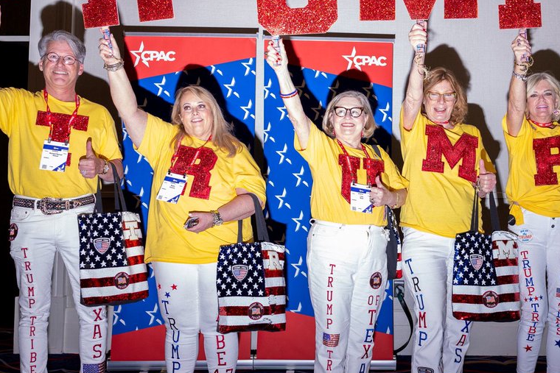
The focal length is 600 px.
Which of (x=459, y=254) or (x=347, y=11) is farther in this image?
(x=347, y=11)

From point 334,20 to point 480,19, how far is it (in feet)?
5.45

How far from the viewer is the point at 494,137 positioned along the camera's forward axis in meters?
4.25

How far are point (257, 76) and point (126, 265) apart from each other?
1.69 meters

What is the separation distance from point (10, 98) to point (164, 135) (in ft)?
2.46

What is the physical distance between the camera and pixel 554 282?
2892 millimetres

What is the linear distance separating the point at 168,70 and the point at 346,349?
7.28ft

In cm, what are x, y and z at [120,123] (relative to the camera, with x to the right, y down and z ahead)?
(-112, -45, 434)

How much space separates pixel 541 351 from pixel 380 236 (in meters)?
2.17

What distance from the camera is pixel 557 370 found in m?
2.96

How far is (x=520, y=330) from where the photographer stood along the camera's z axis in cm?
300

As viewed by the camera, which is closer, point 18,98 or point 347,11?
point 18,98

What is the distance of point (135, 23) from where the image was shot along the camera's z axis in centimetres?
446

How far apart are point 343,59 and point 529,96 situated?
4.52ft

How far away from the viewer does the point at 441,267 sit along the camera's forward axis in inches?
112

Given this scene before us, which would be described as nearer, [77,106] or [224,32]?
[77,106]

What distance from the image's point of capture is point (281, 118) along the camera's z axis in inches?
157

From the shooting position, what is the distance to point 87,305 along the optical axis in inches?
114

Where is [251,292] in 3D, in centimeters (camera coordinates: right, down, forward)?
(-12, 48, 280)

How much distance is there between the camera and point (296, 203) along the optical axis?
3.99m

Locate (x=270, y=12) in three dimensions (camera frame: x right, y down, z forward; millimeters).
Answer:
(-50, -887, 3023)
